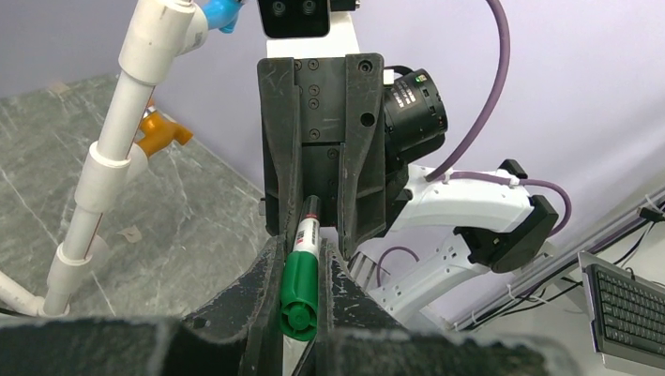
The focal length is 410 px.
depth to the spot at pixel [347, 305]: 3.3 in.
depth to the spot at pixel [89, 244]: 15.9 in.
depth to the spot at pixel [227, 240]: 30.6 in.
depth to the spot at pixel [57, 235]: 23.6 in.
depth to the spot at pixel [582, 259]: 28.2 in.
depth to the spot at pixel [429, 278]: 23.0 in.
